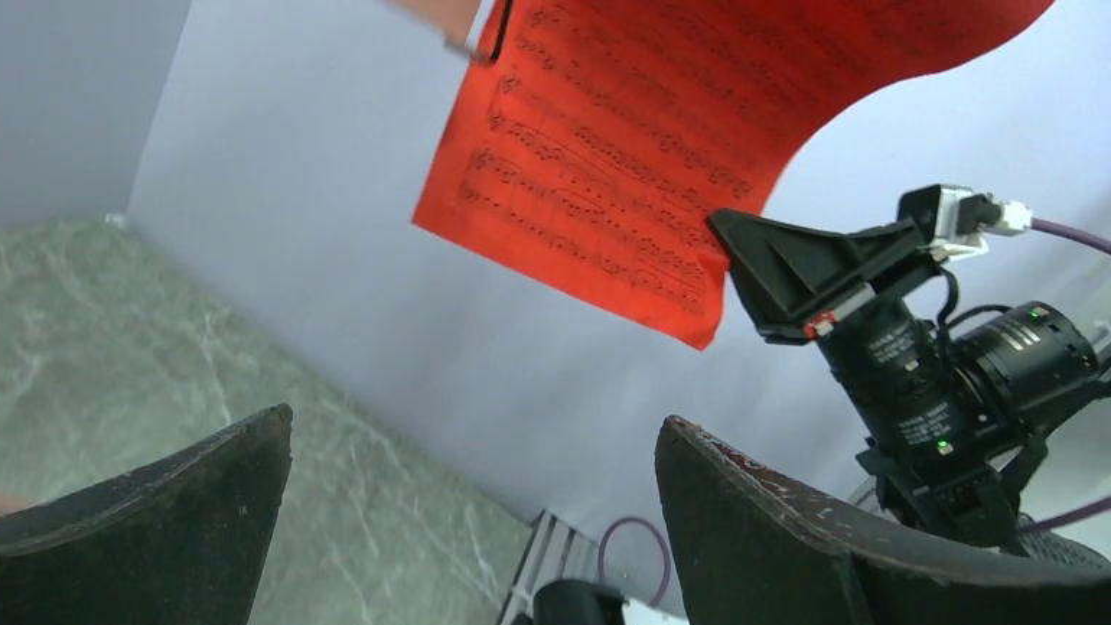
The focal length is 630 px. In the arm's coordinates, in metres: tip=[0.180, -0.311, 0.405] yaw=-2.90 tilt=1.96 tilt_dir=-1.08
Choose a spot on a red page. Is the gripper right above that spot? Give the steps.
Red page: at (637, 119)
Where the gripper would land: below the picture
Error right in the picture ≈ 0.043 m
Error up in the picture ≈ 0.233 m
Picture right, in the arm's axes = (cos(yaw), sin(yaw)) = (cos(-2.90), sin(-2.90)) = (-0.971, -0.239)
Picture up, in the arm's axes = (-sin(yaw), cos(yaw)) = (0.239, -0.971)
Move = error right · picture right + error up · picture up = 0.043 · (-0.971, -0.239) + 0.233 · (0.239, -0.971) = (0.014, -0.237) m
Target = tip + move = (0.180, -0.311) + (0.014, -0.237) = (0.194, -0.548) m
Length of the move = √(0.014² + (-0.237)²) = 0.237 m
Lined up (within 0.02 m)? 0.237 ≥ 0.02, so no
